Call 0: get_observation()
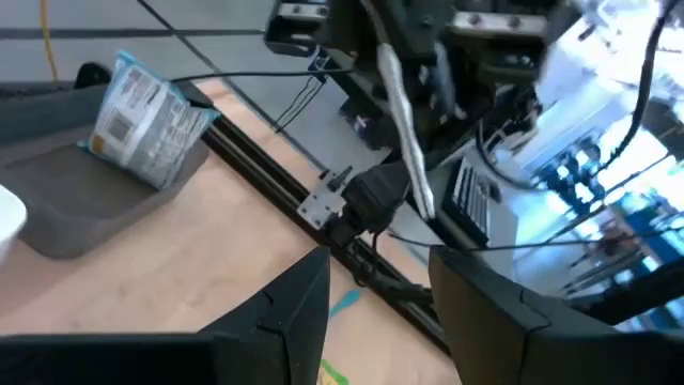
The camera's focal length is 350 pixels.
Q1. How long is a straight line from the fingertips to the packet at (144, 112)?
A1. Around 38.1 cm

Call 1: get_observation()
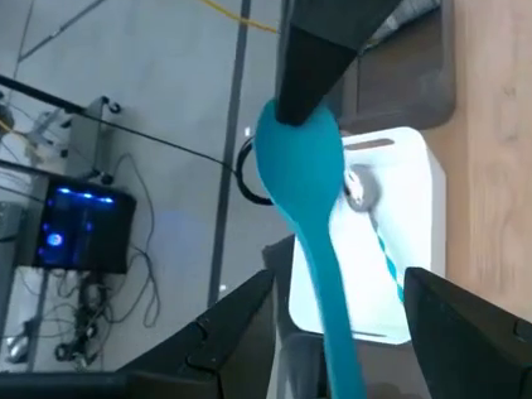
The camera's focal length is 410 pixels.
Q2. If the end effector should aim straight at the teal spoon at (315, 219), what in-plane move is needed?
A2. 0.5 cm to the left, 0.3 cm up

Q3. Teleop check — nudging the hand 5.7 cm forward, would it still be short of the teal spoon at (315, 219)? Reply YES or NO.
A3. NO

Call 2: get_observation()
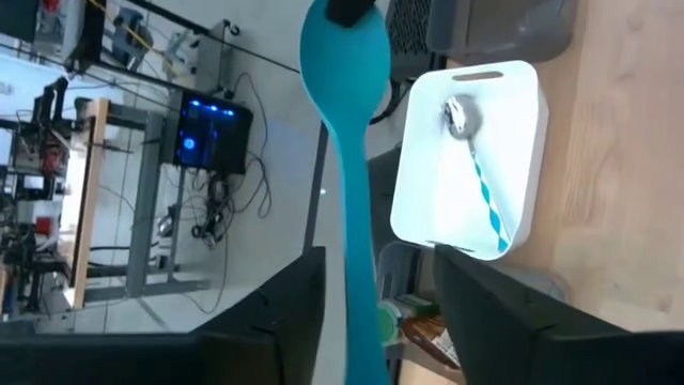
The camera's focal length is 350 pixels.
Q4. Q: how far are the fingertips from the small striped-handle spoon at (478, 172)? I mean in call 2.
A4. Around 32.6 cm

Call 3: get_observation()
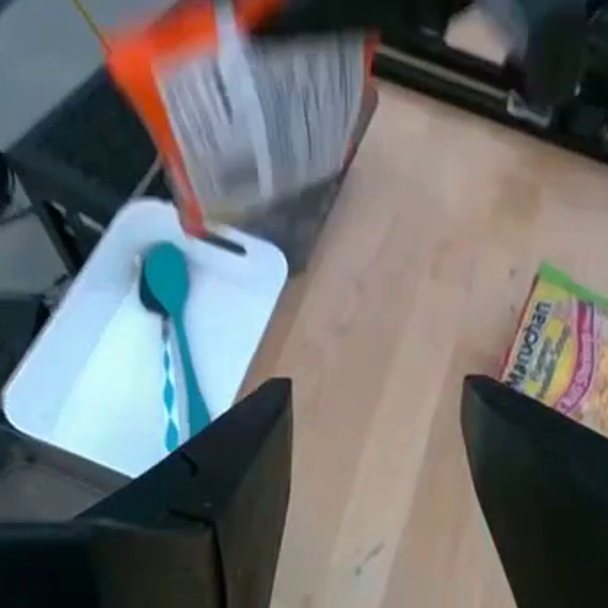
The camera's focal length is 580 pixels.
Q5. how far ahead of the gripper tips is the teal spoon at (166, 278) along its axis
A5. Around 36.2 cm

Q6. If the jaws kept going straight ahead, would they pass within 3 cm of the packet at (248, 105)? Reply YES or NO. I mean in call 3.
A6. NO

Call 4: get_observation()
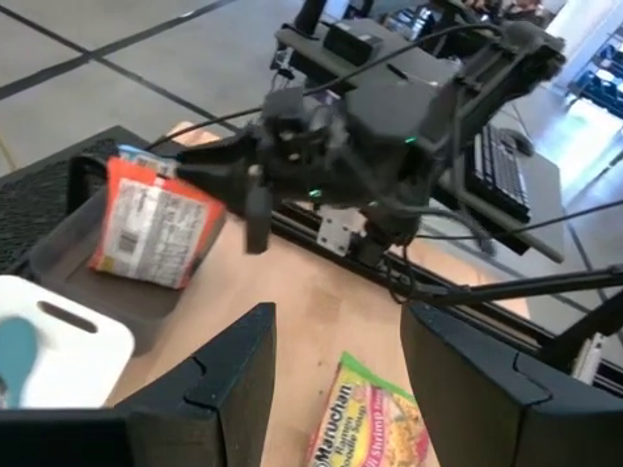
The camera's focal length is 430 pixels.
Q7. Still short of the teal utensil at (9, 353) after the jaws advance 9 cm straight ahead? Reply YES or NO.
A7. YES

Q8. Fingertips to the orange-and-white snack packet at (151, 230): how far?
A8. Around 37.5 cm

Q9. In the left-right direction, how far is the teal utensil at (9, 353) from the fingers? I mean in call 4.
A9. 26.2 cm to the left

